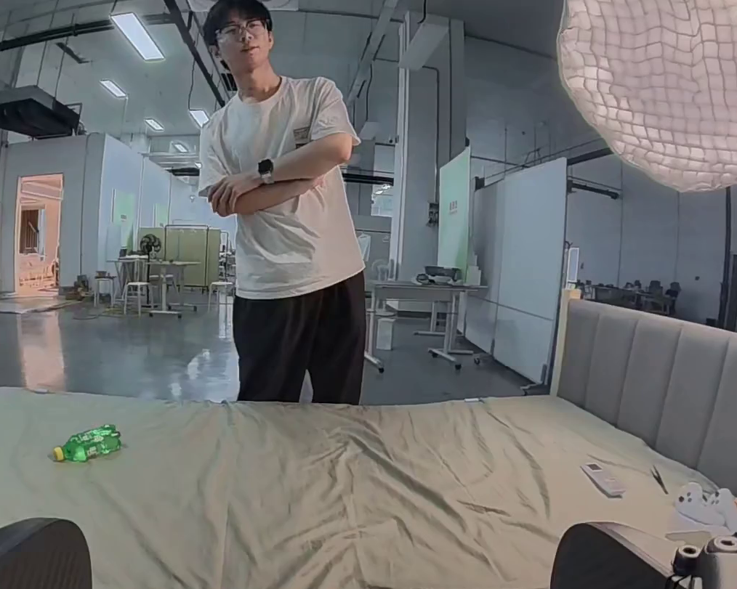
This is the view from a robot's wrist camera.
### How far is the point at [663, 510] from where the picture was taken, in m? Return JSON.
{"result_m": 0.64}

### depth from camera for the point at [95, 38]
Measure in m. Return JSON.
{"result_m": 4.89}

### Can you tell me which is farther away, the point at [437, 388] or the point at [262, 244]? Return JSON.
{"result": "point at [437, 388]"}

### Which is closer to where the photo was taken from, the point at [107, 479] or the point at [413, 371]? Return JSON.
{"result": "point at [107, 479]"}

### If I'm looking through this camera, how far away is the point at [416, 388], in m? Return JSON.
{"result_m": 2.99}

